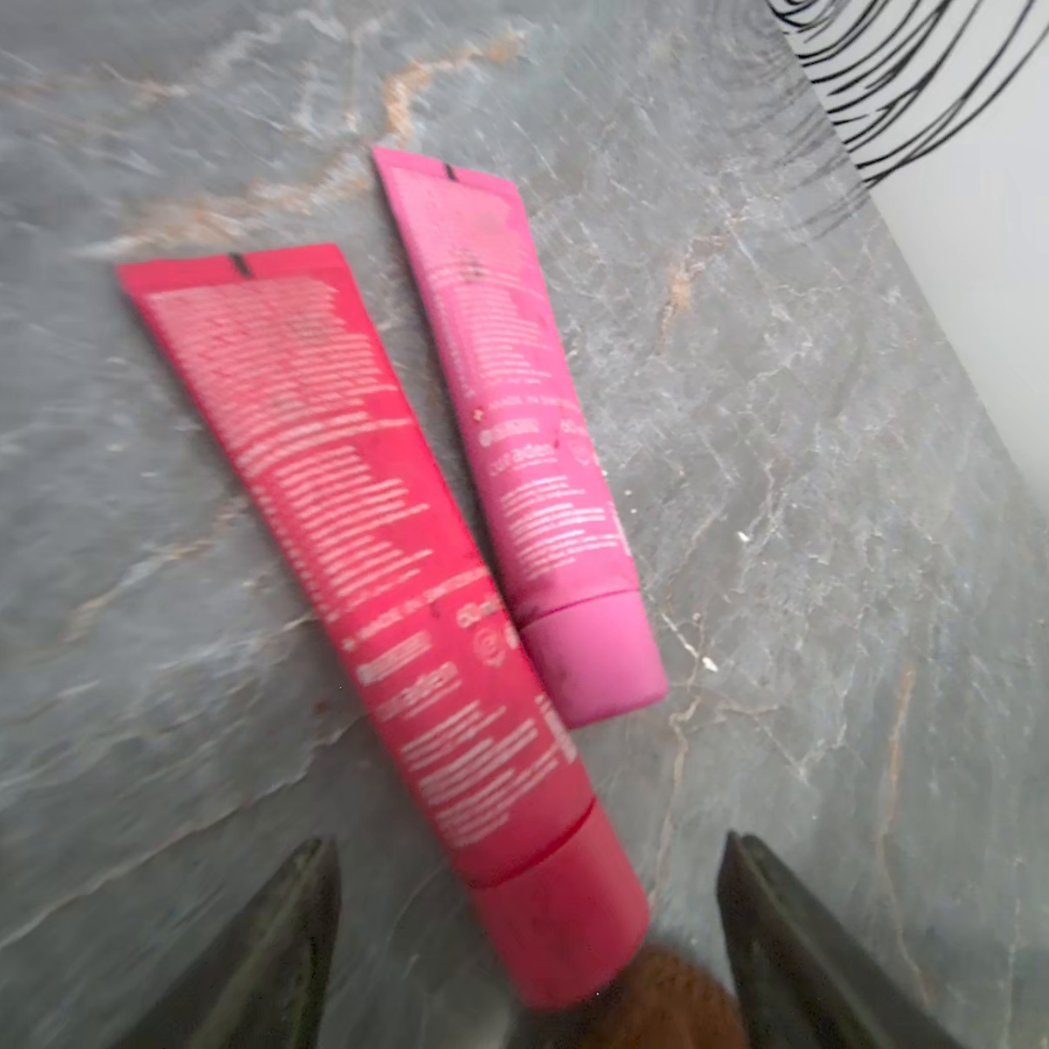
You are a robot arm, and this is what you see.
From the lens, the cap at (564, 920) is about 0.099 metres away.
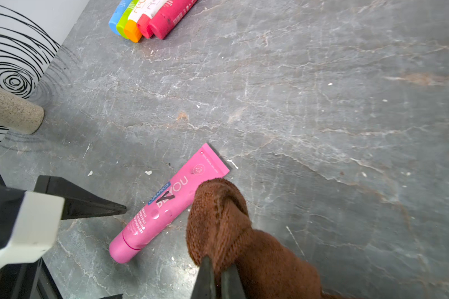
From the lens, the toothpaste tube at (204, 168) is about 0.205 metres away.
